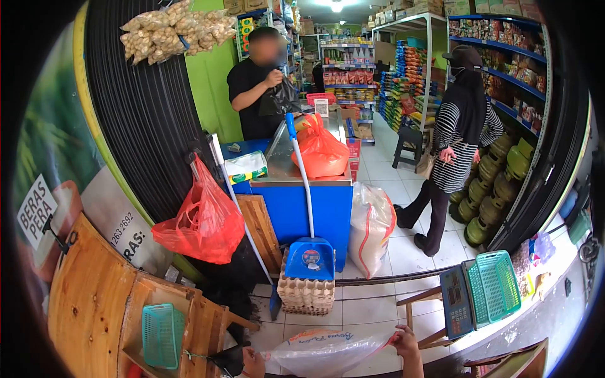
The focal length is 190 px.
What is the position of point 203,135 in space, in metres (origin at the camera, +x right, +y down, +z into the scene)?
(-0.379, -0.216, 0.590)

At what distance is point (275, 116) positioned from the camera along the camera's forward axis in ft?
3.59

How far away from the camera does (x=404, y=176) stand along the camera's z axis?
210.9 centimetres

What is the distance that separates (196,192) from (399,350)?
902mm

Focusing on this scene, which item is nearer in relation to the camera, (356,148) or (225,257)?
(225,257)

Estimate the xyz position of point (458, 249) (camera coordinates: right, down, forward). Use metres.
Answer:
(1.307, 0.469, 1.289)

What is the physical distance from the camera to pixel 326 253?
3.438ft

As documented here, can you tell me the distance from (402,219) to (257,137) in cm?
137.3

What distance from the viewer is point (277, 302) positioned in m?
1.11

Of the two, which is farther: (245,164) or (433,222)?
(433,222)

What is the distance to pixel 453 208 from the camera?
1.60 m

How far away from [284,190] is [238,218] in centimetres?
24.2

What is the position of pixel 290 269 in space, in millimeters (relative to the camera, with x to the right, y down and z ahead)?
(-105, 395, 992)

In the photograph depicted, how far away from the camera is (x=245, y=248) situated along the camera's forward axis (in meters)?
1.01

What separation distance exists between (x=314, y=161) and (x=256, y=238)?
0.60 metres

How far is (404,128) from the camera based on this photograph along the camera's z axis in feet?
7.93

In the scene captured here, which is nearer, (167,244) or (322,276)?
(167,244)

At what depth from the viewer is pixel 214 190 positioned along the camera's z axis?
66.0cm

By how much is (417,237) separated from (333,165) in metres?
1.13

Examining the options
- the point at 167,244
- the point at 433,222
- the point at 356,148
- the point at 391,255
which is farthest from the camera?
the point at 356,148

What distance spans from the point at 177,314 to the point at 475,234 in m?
2.15

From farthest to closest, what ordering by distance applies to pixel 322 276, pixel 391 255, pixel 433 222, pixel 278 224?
pixel 391 255 → pixel 433 222 → pixel 278 224 → pixel 322 276

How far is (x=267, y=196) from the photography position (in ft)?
3.02
